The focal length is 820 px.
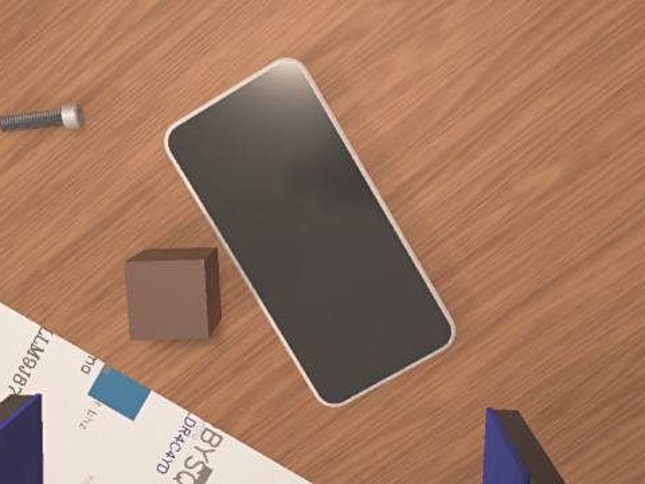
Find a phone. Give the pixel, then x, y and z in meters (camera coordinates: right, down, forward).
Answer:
(309,233), at (-0.006, -0.004, 0.380)

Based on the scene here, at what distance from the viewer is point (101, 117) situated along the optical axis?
384mm

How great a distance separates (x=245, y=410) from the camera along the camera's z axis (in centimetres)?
40.3

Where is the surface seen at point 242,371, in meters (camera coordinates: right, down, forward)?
(-0.039, 0.064, 0.400)

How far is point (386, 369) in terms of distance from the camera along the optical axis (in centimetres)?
38.8

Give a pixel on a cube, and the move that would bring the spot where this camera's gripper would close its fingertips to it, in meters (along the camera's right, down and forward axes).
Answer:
(172, 293), offset (-0.057, -0.011, 0.236)

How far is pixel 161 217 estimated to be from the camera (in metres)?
0.390

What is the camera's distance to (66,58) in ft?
1.249

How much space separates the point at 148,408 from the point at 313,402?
0.270 ft

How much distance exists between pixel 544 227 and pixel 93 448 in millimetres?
246

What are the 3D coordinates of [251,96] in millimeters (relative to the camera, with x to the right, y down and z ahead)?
(-32, -66, 371)

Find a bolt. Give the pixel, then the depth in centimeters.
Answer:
(45, 118), 37.5 centimeters

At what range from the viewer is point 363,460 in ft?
1.325

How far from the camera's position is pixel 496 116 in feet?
1.234

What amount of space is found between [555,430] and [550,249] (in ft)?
0.293

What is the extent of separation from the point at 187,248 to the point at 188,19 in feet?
0.349

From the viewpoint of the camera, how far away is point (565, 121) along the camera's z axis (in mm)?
375
